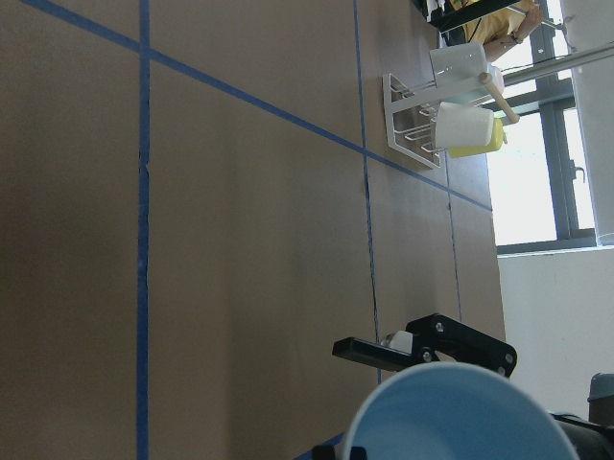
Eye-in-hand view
Camera-wise, the surface at (311,98) or the surface at (154,106), which is closer?
Options: the surface at (311,98) | the surface at (154,106)
the surface at (154,106)
Quick one: depth of the surface at (387,66)?
Options: 20 centimetres | 40 centimetres | 82 centimetres
82 centimetres
Let me check the distance from the surface at (130,137) to the surface at (107,69).
Options: 11 centimetres | 6 centimetres
6 centimetres
Need depth of the surface at (124,49) from the camera.
Options: 37 centimetres | 21 centimetres
37 centimetres
Between the surface at (124,49) and the surface at (387,66), how far is it?
Options: 105 centimetres | 56 centimetres | 30 centimetres
56 centimetres
